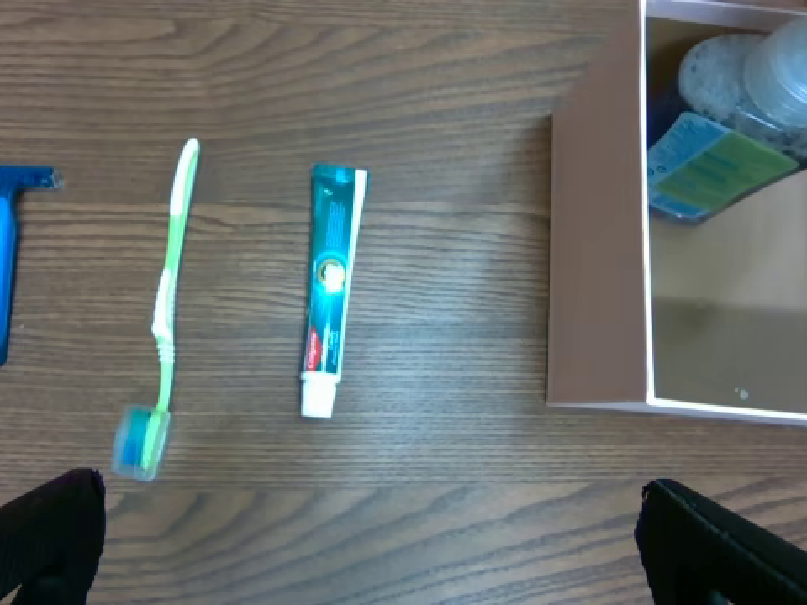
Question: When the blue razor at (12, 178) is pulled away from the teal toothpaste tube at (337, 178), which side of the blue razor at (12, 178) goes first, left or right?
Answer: left

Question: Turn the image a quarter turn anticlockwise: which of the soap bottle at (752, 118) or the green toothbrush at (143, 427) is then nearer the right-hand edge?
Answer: the green toothbrush

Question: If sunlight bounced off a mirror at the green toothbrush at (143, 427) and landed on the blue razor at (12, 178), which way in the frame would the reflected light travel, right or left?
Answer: left

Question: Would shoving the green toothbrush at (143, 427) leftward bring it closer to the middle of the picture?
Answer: no

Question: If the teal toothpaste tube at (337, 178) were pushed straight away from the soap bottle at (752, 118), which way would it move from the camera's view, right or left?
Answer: left

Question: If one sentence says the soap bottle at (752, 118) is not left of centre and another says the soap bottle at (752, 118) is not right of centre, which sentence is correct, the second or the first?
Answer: the first

